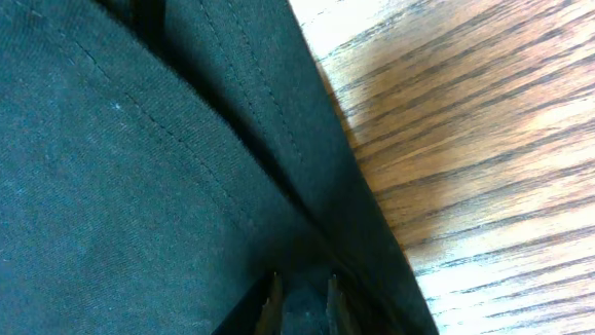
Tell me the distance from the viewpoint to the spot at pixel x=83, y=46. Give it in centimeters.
8.8
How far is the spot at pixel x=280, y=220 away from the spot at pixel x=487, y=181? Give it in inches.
2.2
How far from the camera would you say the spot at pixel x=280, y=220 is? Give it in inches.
3.7
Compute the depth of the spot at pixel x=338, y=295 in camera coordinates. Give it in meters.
0.078
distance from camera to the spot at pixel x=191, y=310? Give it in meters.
0.111
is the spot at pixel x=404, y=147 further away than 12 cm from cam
nope
